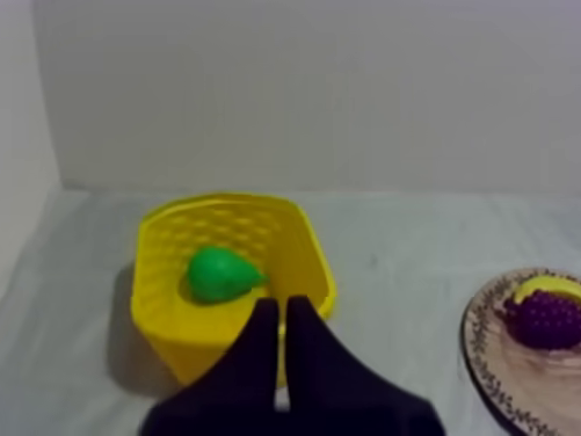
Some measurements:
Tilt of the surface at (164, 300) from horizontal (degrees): 75 degrees
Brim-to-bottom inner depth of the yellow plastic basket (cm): 11.1 centimetres
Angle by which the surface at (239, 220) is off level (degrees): 86 degrees
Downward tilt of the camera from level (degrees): 34 degrees
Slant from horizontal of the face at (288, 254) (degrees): 78 degrees
